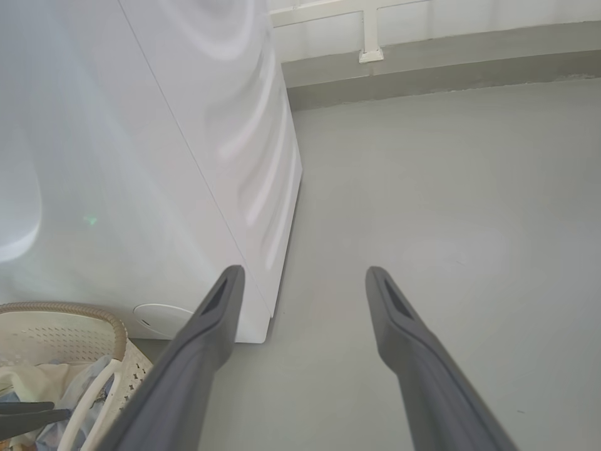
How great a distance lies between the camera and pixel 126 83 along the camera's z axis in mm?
197

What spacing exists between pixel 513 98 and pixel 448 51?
0.815 ft

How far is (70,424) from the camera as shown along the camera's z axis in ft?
0.822

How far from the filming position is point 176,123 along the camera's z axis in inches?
9.67

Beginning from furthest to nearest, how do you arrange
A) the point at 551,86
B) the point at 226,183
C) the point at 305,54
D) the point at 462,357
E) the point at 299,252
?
the point at 305,54
the point at 551,86
the point at 299,252
the point at 462,357
the point at 226,183

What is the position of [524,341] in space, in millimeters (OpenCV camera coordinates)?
(286, 147, 381)

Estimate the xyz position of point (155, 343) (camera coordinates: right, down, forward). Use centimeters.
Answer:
(-22.3, 18.1, 45.4)

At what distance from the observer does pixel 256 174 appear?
422mm

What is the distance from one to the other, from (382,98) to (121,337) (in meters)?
0.888

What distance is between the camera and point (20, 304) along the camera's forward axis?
0.396 metres

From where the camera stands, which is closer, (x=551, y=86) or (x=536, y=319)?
(x=536, y=319)

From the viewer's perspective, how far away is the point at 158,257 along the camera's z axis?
0.963 ft

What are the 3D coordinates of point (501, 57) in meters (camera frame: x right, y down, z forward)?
(0.520, -0.435, 0.827)

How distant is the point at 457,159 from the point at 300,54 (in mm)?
664

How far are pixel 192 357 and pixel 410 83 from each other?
3.219 feet

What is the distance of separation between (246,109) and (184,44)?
13.6 cm

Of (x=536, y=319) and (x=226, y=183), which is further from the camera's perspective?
(x=536, y=319)

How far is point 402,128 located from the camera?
0.800m

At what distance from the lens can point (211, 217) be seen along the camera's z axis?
0.295 metres

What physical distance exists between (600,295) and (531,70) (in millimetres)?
671

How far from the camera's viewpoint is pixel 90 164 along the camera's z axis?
222 millimetres

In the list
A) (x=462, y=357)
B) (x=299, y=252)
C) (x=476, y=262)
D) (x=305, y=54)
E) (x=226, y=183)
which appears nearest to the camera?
(x=226, y=183)
